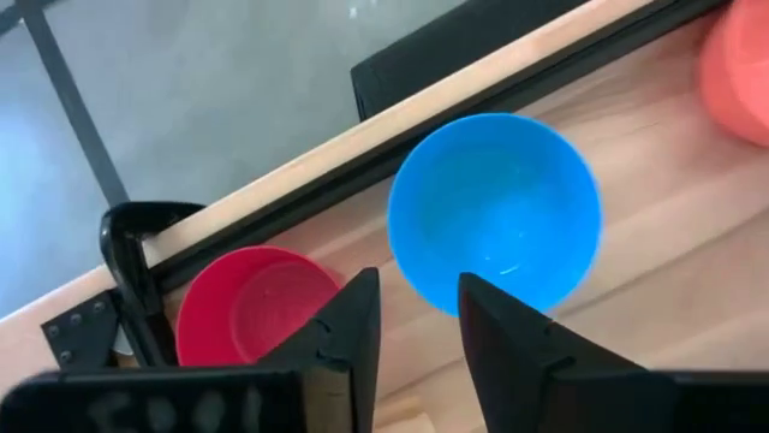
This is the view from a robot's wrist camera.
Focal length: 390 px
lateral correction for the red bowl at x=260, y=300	left
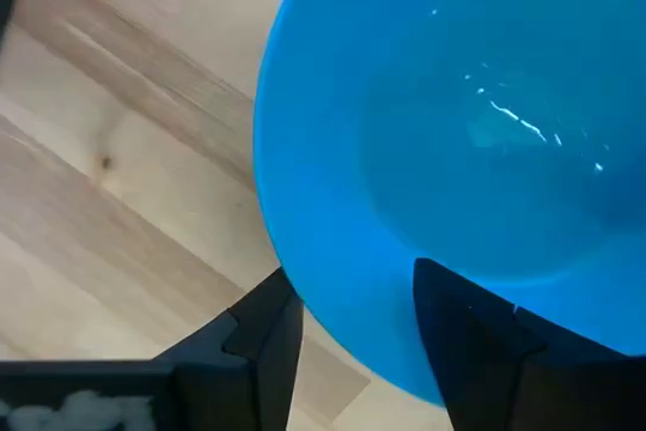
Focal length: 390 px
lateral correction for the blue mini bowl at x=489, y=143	right
